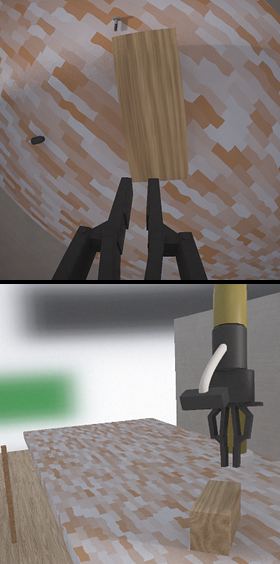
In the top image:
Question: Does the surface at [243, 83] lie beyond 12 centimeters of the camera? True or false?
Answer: true

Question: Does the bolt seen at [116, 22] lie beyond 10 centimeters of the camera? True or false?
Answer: true

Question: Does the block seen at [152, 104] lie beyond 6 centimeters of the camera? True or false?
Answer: true

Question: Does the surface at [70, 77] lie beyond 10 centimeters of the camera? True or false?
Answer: true

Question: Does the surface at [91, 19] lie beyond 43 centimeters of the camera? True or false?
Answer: false

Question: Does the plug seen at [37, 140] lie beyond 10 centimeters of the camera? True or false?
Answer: true

